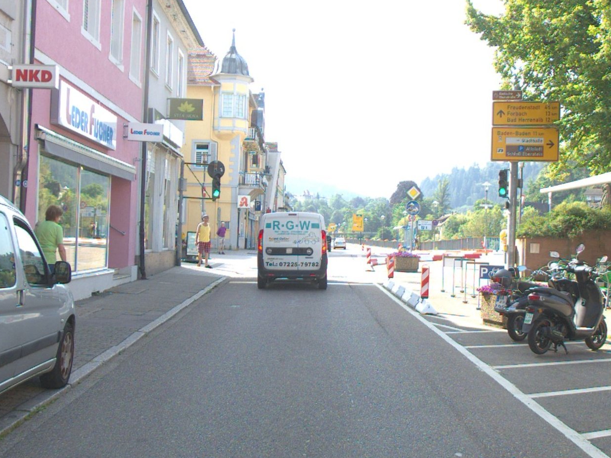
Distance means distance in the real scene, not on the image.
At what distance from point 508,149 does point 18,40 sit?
61.3ft

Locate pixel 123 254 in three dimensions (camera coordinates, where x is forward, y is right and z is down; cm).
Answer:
(1946, -449, 58)

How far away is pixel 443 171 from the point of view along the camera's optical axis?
108 ft

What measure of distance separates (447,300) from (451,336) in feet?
20.7

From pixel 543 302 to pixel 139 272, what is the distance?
12571 millimetres

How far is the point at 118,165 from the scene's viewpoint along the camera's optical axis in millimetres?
17414

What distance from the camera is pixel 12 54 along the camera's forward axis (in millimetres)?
11118

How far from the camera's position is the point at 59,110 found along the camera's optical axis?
513 inches

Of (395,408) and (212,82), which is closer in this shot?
(395,408)

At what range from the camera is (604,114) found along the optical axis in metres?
19.8

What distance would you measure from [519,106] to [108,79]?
15.1m

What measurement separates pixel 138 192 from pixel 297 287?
4.70 meters

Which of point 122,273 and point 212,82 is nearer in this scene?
point 122,273

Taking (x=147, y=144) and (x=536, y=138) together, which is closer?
(x=147, y=144)

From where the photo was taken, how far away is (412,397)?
722 centimetres

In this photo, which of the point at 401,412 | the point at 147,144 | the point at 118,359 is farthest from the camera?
the point at 147,144

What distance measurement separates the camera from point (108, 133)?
1622 centimetres

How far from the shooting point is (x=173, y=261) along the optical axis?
2560 centimetres

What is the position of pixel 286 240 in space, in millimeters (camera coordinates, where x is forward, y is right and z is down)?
(19156, -454, 275)

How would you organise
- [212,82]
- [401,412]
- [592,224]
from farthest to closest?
[212,82]
[592,224]
[401,412]

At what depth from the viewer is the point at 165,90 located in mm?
23638

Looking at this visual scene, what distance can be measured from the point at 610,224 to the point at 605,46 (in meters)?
8.74

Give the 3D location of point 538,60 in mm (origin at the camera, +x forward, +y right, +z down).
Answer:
(25144, 7355, -5080)
